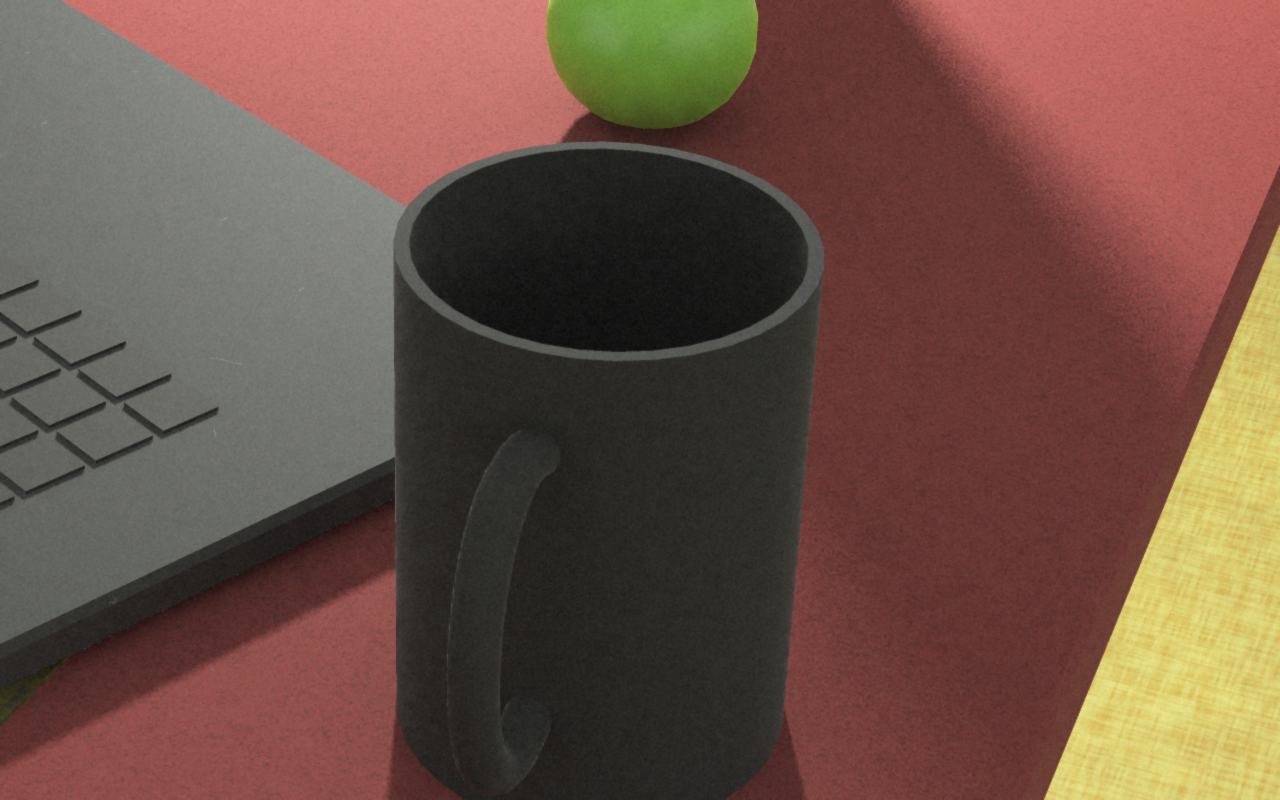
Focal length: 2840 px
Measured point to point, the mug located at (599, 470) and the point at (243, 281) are twenty-two centimetres apart.
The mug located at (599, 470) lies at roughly fifty-three centimetres from the camera.
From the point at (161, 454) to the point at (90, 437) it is two centimetres.
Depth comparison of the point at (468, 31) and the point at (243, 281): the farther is the point at (468, 31).
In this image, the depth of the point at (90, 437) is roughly sixty-six centimetres.
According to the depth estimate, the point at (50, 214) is seventy-five centimetres from the camera.
